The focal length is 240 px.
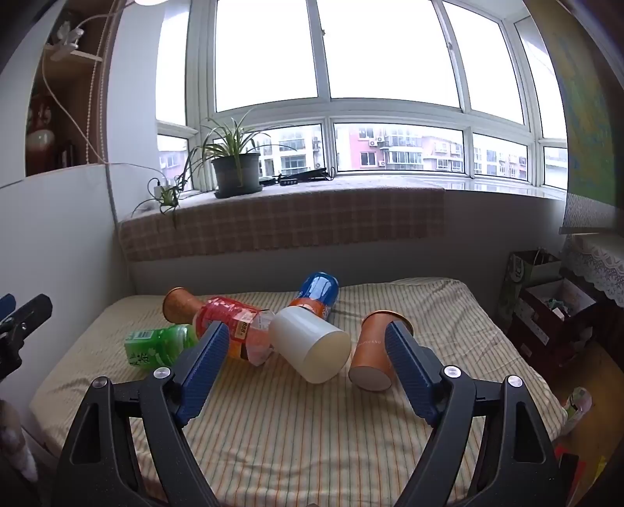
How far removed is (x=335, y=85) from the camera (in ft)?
3.470

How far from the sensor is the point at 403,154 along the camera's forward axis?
1191 millimetres

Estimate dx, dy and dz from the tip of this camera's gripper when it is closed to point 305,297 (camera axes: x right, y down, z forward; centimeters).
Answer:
(-0.4, 1.9, 21.8)

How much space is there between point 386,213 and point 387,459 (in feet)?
1.618

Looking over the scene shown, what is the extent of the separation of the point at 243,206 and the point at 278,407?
440 mm

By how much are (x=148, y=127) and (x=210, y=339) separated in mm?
952

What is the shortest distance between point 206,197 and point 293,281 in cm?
39.9

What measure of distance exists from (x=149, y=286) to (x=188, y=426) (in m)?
0.559

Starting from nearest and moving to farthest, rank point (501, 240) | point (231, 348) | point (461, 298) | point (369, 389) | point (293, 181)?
point (369, 389) → point (231, 348) → point (461, 298) → point (501, 240) → point (293, 181)

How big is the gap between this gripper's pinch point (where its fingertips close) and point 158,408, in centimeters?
9.0

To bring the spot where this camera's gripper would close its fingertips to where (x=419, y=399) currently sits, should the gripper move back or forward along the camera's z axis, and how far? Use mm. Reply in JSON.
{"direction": "back", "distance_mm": 59}

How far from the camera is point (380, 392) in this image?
0.783 feet

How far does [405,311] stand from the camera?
0.375 metres

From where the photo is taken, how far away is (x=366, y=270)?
0.584 meters

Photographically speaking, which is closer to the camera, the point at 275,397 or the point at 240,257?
the point at 275,397

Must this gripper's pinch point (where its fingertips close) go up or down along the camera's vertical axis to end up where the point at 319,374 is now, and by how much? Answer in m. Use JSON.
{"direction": "down", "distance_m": 0.096}

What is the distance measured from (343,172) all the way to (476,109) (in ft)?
3.366

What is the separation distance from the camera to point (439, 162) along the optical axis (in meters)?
1.190

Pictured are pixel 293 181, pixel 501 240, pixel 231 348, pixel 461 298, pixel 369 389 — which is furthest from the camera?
pixel 293 181

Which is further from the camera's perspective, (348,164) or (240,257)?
(348,164)

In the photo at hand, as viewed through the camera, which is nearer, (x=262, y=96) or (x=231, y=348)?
(x=231, y=348)

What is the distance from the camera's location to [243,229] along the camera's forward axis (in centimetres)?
56.0

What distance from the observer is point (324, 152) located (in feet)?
3.881

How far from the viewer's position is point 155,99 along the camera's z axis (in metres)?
0.659

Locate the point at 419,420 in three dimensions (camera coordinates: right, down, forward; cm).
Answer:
(11.8, 17.0, 19.2)

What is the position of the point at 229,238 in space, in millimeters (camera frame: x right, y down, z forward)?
(-191, -53, 568)

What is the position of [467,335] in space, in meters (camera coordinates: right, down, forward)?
(0.244, 0.115, 0.295)
